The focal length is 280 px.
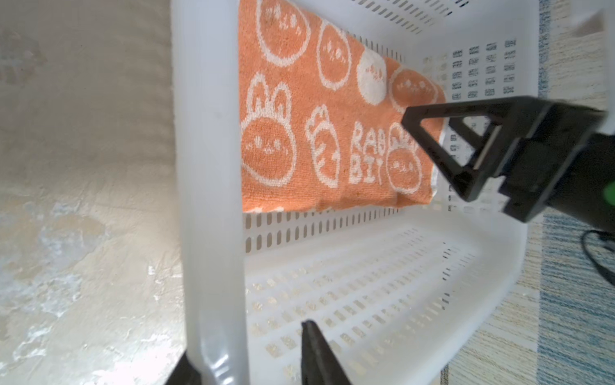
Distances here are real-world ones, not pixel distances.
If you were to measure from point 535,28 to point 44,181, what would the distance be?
0.40 m

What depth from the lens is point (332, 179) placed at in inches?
8.86

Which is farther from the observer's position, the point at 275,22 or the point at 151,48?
the point at 275,22

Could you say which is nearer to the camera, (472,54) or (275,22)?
(275,22)

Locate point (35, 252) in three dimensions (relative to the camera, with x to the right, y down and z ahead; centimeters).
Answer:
(-12.9, 2.7, 11.1)

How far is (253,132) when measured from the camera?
170 mm

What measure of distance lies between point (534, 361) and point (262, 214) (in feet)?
1.57

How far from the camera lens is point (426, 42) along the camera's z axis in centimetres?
33.6

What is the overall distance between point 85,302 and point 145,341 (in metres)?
0.04

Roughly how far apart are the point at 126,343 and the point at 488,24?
0.40m

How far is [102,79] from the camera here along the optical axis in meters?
0.13

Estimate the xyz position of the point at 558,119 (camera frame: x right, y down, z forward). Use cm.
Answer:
(14.7, -4.2, 19.2)

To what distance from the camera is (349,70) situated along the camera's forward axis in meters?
0.23

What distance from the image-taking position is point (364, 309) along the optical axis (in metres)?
0.19

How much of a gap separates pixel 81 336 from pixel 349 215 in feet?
0.72

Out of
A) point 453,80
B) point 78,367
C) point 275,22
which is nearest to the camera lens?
point 78,367

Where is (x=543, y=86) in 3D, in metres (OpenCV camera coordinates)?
(0.298, -0.130, 0.411)

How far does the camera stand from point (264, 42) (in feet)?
0.56

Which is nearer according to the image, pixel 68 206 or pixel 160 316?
pixel 68 206

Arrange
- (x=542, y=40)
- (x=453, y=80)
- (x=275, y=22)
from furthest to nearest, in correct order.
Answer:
(x=542, y=40)
(x=453, y=80)
(x=275, y=22)

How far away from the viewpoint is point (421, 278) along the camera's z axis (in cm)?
24.2

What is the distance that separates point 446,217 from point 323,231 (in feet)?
0.51

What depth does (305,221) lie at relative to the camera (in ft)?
0.76
